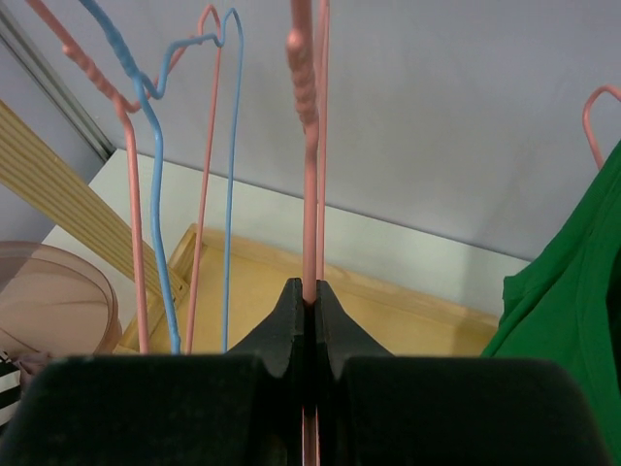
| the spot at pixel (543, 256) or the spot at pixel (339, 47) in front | The spot at pixel (543, 256) |
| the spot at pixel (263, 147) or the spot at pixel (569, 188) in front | The spot at pixel (569, 188) |
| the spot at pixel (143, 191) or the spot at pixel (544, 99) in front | The spot at pixel (544, 99) |
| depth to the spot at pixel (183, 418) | 0.030 m |
